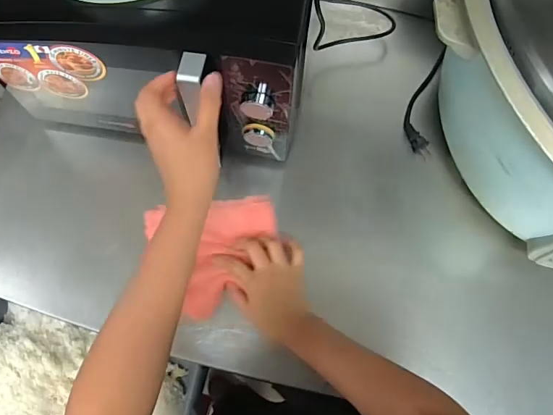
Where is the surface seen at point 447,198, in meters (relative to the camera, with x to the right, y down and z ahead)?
(0.266, -0.015, 0.650)

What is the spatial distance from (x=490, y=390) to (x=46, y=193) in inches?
29.56

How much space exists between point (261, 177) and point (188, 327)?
0.24 metres

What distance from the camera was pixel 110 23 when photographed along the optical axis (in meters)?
0.52

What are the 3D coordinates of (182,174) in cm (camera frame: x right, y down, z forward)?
(-8.5, -3.0, 39.7)

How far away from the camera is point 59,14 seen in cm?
48.2

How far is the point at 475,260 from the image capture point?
2.005 ft

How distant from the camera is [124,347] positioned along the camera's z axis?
0.35m

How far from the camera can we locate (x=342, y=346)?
0.49 metres

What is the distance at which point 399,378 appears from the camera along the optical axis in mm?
444

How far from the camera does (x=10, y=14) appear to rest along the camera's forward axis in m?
0.46

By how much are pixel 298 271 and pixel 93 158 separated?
14.87 inches

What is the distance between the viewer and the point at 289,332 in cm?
52.2

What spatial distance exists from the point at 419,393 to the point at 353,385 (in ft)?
0.25

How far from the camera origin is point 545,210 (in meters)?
0.50

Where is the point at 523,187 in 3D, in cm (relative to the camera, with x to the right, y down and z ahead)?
(31.6, -2.6, 49.8)
